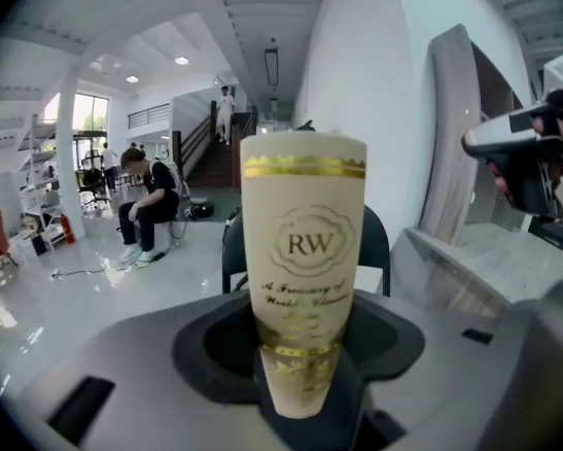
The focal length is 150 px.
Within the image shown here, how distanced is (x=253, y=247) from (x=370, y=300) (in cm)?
6.5

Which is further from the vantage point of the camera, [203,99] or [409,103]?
[203,99]

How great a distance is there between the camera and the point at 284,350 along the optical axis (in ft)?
0.234

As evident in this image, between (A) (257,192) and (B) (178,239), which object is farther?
(B) (178,239)

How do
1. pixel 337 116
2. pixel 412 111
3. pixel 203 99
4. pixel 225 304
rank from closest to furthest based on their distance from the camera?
pixel 225 304 < pixel 412 111 < pixel 337 116 < pixel 203 99

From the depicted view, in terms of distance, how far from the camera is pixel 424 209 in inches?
13.49

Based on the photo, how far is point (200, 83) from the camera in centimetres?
307.4

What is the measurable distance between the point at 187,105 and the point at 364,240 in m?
4.350

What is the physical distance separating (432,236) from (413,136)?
0.282 metres

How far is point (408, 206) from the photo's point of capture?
0.353 meters

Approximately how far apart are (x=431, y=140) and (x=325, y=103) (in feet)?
3.530

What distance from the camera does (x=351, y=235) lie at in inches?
2.27

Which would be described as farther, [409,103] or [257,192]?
[409,103]

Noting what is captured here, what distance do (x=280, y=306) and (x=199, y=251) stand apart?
164.0 cm

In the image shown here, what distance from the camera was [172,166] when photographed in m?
1.399

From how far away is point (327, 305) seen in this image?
63 millimetres

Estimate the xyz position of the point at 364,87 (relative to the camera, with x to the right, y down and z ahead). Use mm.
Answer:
(341, -592, 459)

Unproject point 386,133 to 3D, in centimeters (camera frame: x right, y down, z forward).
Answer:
(34.4, -30.7, 39.5)

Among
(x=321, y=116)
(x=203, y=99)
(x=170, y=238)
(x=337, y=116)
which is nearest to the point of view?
(x=337, y=116)

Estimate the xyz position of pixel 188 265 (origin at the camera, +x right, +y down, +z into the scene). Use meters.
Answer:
(-0.830, 0.358, 1.293)

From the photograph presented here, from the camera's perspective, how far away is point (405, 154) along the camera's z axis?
331mm

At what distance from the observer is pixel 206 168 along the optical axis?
3343 millimetres

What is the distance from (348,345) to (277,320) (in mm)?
46
